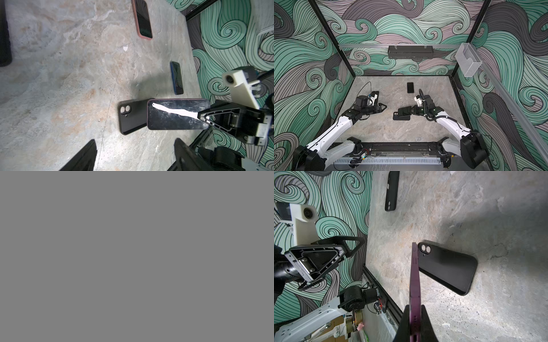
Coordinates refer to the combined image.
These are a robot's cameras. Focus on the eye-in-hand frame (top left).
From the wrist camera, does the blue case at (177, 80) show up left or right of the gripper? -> Right for the blue case at (177, 80).
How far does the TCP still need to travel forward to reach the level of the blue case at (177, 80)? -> It's 35.5 cm.
